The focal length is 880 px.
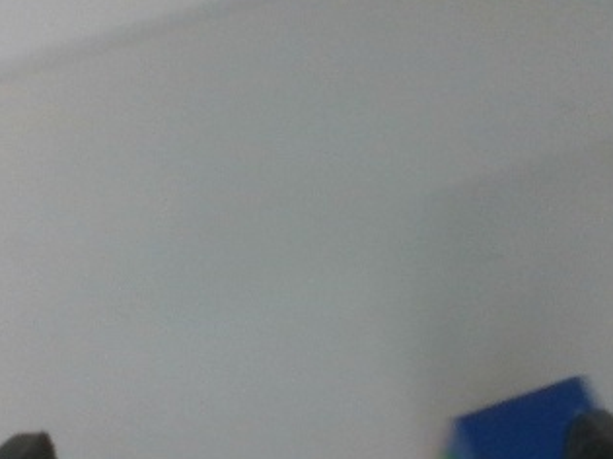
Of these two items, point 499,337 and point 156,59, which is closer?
point 499,337

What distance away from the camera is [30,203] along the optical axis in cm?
56.0

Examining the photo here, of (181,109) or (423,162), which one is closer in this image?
(423,162)

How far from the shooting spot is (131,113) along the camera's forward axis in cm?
57.7

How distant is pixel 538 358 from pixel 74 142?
31.9cm

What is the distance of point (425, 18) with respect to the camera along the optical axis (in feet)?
1.902

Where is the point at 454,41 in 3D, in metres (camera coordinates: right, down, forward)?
(0.094, -0.120, 0.569)

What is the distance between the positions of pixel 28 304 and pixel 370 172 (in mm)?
222

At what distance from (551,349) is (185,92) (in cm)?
28.2

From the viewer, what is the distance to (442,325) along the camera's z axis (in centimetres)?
48.9

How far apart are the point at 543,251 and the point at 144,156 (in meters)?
0.253

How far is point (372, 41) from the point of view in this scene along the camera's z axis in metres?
0.577

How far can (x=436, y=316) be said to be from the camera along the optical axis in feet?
1.612

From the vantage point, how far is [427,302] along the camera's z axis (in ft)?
1.629

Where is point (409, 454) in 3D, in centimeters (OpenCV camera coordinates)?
(5.4, 11.9, 45.9)

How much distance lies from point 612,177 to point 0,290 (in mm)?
370

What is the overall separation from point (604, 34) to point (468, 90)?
0.092 m

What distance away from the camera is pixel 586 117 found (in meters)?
0.534

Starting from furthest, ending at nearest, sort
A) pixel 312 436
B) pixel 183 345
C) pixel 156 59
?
pixel 156 59 > pixel 183 345 > pixel 312 436

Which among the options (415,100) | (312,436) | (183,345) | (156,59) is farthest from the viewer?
(156,59)

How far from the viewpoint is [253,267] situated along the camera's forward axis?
1.708 ft

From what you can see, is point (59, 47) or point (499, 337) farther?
point (59, 47)

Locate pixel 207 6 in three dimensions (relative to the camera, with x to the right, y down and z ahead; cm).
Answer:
(-6.4, -14.4, 57.8)
